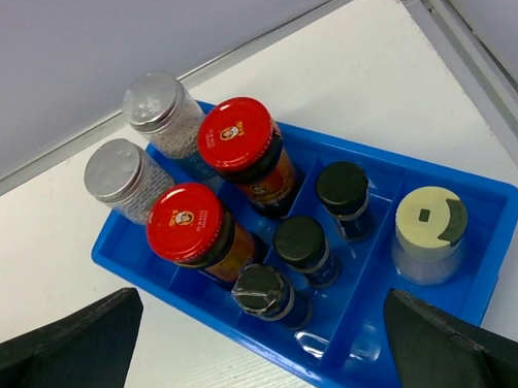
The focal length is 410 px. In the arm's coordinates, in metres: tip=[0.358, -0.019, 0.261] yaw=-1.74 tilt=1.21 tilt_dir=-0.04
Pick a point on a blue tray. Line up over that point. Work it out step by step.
Blue tray: at (353, 369)
Where the gripper would land: (352, 346)
Error right in the image ≈ -0.001 m
Error up in the image ≈ -0.020 m
Image right, in the arm's axes = (cos(yaw), sin(yaw)) = (cos(-1.74), sin(-1.74)) = (-0.168, -0.986)
Image up, in the arm's axes = (-sin(yaw), cos(yaw)) = (0.986, -0.168)
Move = error right × image right + error up × image up = -0.001 × (-0.168, -0.986) + (-0.020) × (0.986, -0.168) = (-0.020, 0.004) m
New position = tip + move = (0.358, -0.019) + (-0.020, 0.004) = (0.338, -0.015) m
Distance to move = √((-0.020)² + 0.004²) = 0.02040 m
Lined up before moving (within 0.02 m)? 0.02040 ≥ 0.02, so no
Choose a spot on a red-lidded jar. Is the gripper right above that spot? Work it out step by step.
Red-lidded jar: at (238, 138)
Where the gripper would land: (352, 346)
Error right in the image ≈ -0.061 m
Error up in the image ≈ 0.154 m
Image right, in the arm's axes = (cos(yaw), sin(yaw)) = (cos(-1.74), sin(-1.74)) = (-0.168, -0.986)
Image up, in the arm's axes = (-sin(yaw), cos(yaw)) = (0.986, -0.168)
Move = error right × image right + error up × image up = -0.061 × (-0.168, -0.986) + 0.154 × (0.986, -0.168) = (0.162, 0.034) m
New position = tip + move = (0.358, -0.019) + (0.162, 0.034) = (0.520, 0.015) m
Distance to move = √(0.162² + 0.034²) = 0.166 m
Lined up (within 0.02 m)? 0.166 ≥ 0.02, so no
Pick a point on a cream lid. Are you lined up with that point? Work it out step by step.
Cream lid: at (431, 215)
Where the gripper would land: (352, 346)
Error right in the image ≈ 0.075 m
Error up in the image ≈ 0.080 m
Image right, in the arm's axes = (cos(yaw), sin(yaw)) = (cos(-1.74), sin(-1.74)) = (-0.168, -0.986)
Image up, in the arm's axes = (-sin(yaw), cos(yaw)) = (0.986, -0.168)
Move = error right × image right + error up × image up = 0.075 × (-0.168, -0.986) + 0.080 × (0.986, -0.168) = (0.066, -0.087) m
New position = tip + move = (0.358, -0.019) + (0.066, -0.087) = (0.424, -0.106) m
Distance to move = √(0.066² + (-0.087)²) = 0.109 m
Lined up (within 0.02 m)? 0.109 ≥ 0.02, so no
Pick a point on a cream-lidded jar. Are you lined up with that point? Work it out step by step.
Cream-lidded jar: at (429, 249)
Where the gripper would land: (352, 346)
Error right in the image ≈ 0.070 m
Error up in the image ≈ 0.057 m
Image right, in the arm's axes = (cos(yaw), sin(yaw)) = (cos(-1.74), sin(-1.74)) = (-0.168, -0.986)
Image up, in the arm's axes = (-sin(yaw), cos(yaw)) = (0.986, -0.168)
Move = error right × image right + error up × image up = 0.070 × (-0.168, -0.986) + 0.057 × (0.986, -0.168) = (0.044, -0.079) m
New position = tip + move = (0.358, -0.019) + (0.044, -0.079) = (0.402, -0.098) m
Distance to move = √(0.044² + (-0.079)²) = 0.090 m
Lined up (within 0.02 m)? 0.090 ≥ 0.02, so no
